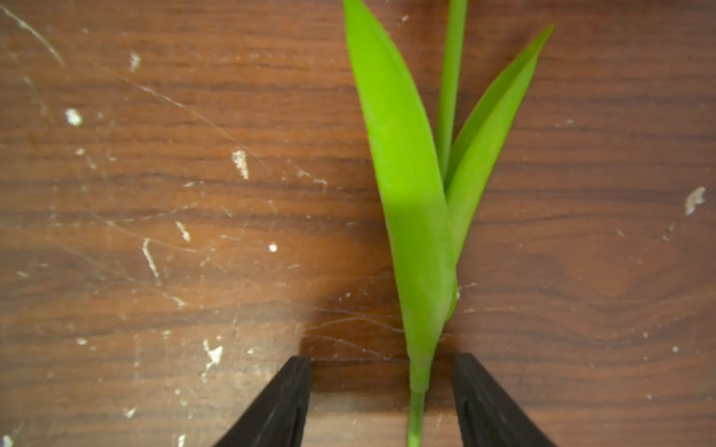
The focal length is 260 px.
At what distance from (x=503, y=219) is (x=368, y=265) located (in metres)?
0.055

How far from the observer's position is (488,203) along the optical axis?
9.7 cm

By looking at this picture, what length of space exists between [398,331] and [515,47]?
11.0 centimetres

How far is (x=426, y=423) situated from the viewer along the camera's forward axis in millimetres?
102

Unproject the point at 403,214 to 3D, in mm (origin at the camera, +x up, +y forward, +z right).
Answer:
(2, 75, 14)

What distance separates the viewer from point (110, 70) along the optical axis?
0.095 meters

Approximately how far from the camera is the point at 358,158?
9.7 centimetres

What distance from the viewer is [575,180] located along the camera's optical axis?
96 millimetres

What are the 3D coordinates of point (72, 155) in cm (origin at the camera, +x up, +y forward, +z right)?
(2.3, 9.7, -10.2)

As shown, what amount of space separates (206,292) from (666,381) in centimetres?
19.0

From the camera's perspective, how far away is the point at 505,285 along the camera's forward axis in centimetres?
9.9

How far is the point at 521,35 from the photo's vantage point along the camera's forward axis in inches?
3.67

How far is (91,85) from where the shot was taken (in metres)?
0.096

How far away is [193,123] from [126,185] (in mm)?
32

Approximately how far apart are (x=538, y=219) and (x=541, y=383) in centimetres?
6.3

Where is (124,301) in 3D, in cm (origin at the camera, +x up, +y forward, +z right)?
(-2.7, 10.0, -8.7)

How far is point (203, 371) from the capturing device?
101 mm

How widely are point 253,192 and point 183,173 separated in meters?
0.026
